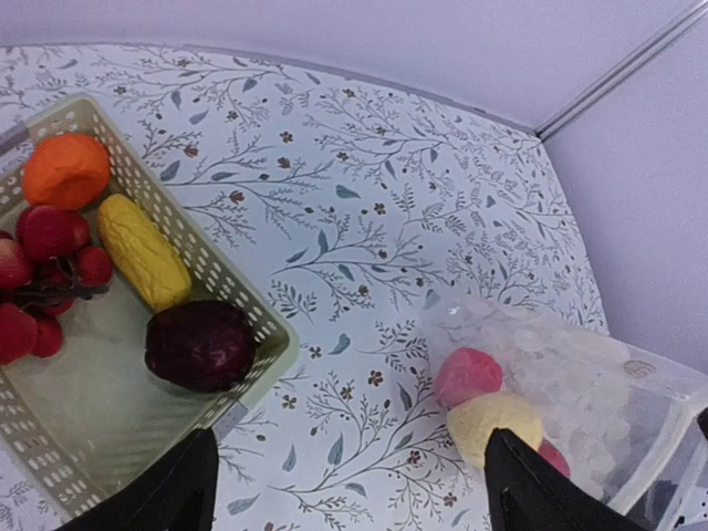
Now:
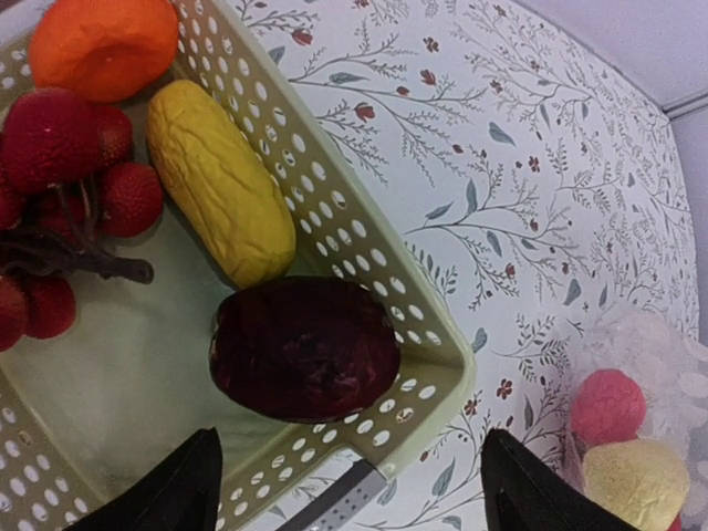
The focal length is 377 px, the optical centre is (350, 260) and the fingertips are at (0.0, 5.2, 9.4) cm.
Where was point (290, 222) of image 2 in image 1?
[185, 272]
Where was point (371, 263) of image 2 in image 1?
[229, 288]
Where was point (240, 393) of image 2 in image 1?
[162, 369]
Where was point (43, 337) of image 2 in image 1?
[43, 356]
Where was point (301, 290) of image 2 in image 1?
[190, 306]
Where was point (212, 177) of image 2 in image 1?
[138, 250]
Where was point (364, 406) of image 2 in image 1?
[236, 373]
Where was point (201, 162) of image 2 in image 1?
[131, 242]
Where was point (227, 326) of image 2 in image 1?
[151, 331]
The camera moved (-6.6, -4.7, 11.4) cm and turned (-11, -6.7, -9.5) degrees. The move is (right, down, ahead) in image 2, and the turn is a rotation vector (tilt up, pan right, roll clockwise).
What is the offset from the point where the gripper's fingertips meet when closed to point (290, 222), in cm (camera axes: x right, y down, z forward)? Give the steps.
Same point in image 1: (185, 272)
Lens distortion: too large to triangulate
Depth by eye ≈ 18.1 cm
Right of the camera = (x − centre x) × depth ÷ focal length = (290 − 350) × 18.1 ÷ 377 = -2.9 cm
Down from the camera = (y − centre y) × depth ÷ focal length = (222 − 260) × 18.1 ÷ 377 = -1.8 cm
From the fingertips = (right, down, depth) − fingertips = (-2.9, -1.8, 18.1) − (0.0, 5.2, 9.4) = (-2.9, -7.0, 8.7) cm
Between the fingers? no
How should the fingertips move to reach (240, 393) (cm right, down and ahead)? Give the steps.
Same point in image 1: (162, 369)
Lens distortion: noticeable, but triangulation still works here
Without the rotation = (162, 369) rotated by (11, 6.7, 9.5) degrees = (210, 264)
Parallax in y = 264 − 393 = -129 px
Pixels from centre = 264 − 260 = 4 px
Depth = (focal length × move down − pixels from centre × move ahead) ÷ parallax = (377 × (-4.7) − 4 × 11.4) ÷ (-129) = (-1771.9 − 45.6) ÷ (-129) = -1817.5 ÷ (-129) = 14.1 cm
Right of the camera ≈ -4.4 cm
Down from the camera ≈ 5.3 cm
From the fingertips = (right, down, depth) − fingertips = (-4.4, 5.3, 14.1) − (0.0, 5.2, 9.4) = (-4.4, 0.1, 4.7) cm
Between the fingers? no
